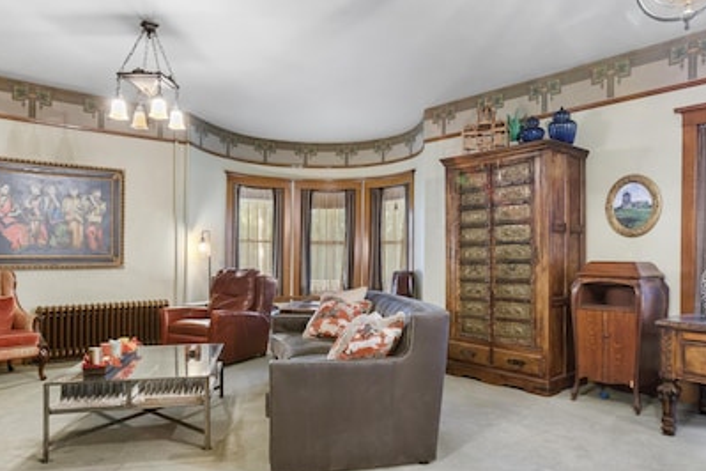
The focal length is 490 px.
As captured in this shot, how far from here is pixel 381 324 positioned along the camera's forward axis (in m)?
2.93

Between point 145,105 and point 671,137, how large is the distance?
5.57 metres

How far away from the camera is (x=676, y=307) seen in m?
3.93

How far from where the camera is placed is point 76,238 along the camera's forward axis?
19.0 ft

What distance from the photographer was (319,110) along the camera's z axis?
20.6 feet

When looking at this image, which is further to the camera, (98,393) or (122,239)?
(122,239)

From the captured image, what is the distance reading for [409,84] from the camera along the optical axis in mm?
5209

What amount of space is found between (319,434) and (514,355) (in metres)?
2.43

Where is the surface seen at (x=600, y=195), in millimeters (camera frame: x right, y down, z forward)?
(2329, -369, 4458)

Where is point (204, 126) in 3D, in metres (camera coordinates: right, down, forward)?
(-2.03, -1.49, 6.86)

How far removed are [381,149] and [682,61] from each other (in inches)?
174

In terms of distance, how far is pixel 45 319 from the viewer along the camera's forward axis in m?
5.44

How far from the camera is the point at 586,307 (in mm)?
4035

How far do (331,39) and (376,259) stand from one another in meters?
4.11

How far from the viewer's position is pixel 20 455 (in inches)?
118

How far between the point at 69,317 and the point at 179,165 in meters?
2.22

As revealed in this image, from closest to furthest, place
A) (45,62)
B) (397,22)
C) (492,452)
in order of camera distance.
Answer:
1. (492,452)
2. (397,22)
3. (45,62)

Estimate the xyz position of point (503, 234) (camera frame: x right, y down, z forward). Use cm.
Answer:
(144, 0, 457)

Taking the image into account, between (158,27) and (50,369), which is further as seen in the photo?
(50,369)

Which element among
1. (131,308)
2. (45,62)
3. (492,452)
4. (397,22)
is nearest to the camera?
(492,452)

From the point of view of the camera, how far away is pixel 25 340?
4620mm

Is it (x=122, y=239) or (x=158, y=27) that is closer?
(x=158, y=27)

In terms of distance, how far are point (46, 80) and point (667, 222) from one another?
6.35 m
